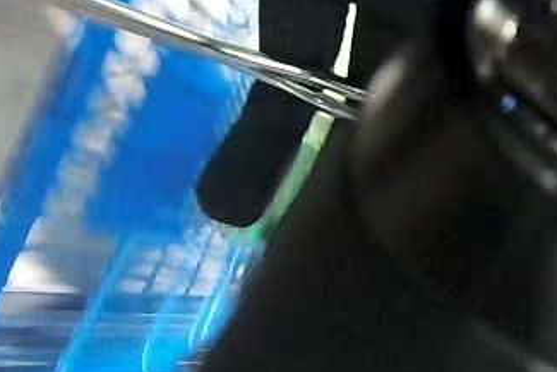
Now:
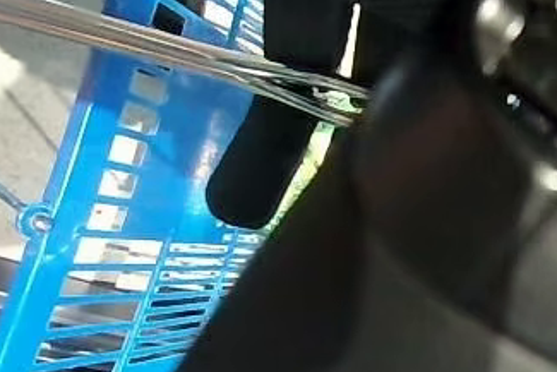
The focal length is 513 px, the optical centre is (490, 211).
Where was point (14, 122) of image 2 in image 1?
out of view
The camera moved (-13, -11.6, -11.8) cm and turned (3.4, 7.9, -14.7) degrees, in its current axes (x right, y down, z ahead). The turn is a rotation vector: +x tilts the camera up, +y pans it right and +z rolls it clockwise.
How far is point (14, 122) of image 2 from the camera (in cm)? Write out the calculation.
In image 1: out of view, so can't triangulate
Depth by eye ≈ 40.6 cm
